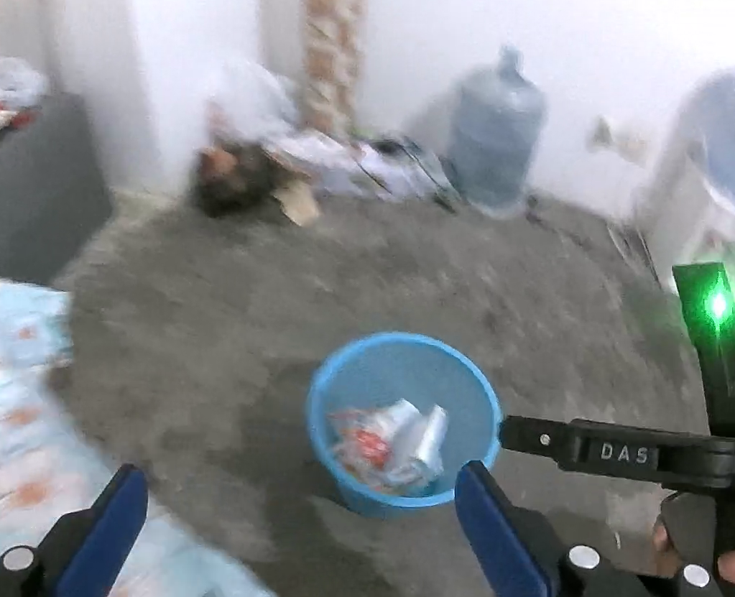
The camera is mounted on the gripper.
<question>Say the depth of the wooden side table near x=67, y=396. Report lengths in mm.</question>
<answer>Not visible</answer>
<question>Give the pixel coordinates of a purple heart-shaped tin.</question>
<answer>Purple heart-shaped tin not visible</answer>
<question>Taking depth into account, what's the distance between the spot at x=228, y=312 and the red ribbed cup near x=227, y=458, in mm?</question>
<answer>Red ribbed cup not found</answer>
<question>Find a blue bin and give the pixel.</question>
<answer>x=473, y=393</answer>
